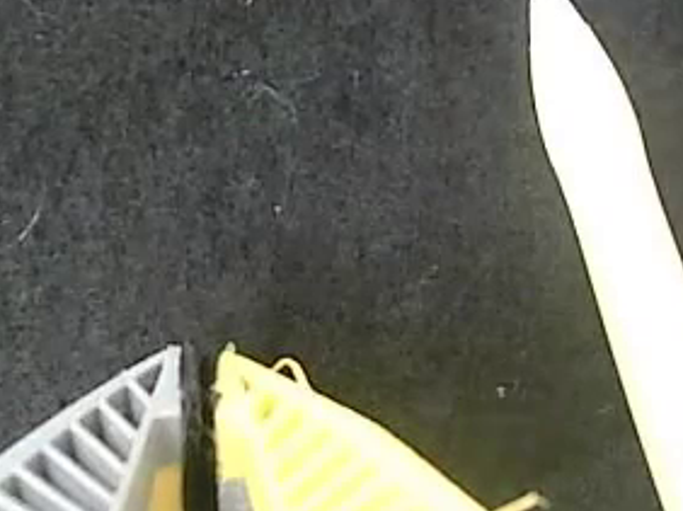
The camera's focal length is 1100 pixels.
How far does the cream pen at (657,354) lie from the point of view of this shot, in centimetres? 15.4
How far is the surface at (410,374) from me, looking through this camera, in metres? 0.172
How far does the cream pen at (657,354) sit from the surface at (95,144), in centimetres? 9.1
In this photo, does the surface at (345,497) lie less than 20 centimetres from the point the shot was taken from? Yes.
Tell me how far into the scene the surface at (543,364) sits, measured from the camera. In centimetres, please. 17.1
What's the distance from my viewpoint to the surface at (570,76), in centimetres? 15.8
